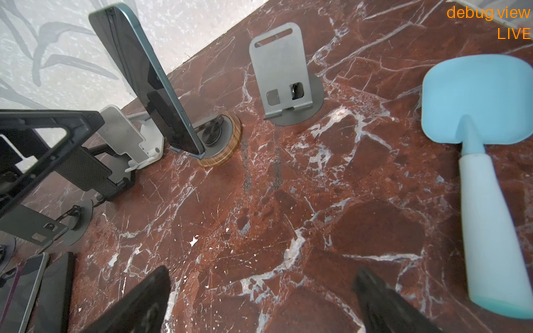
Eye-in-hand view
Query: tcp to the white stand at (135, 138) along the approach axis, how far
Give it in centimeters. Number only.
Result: 23.9
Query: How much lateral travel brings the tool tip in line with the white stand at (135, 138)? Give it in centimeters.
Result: left by 20.2
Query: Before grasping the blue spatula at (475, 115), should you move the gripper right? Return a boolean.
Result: true
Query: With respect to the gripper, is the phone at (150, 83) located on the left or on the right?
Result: left
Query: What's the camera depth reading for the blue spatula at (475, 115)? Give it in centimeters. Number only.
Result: 16.3
